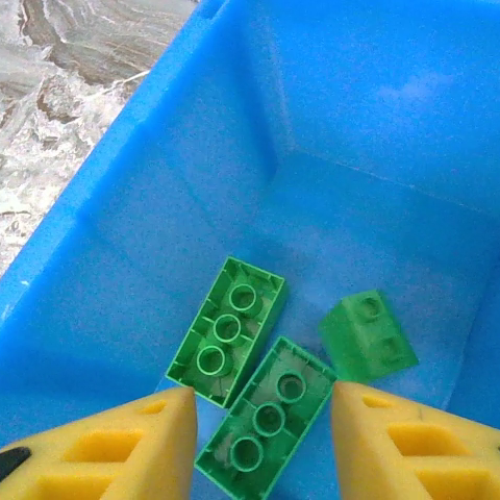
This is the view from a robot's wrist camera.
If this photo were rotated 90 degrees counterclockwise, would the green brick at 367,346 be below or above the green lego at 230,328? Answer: above
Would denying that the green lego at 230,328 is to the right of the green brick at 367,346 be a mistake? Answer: no
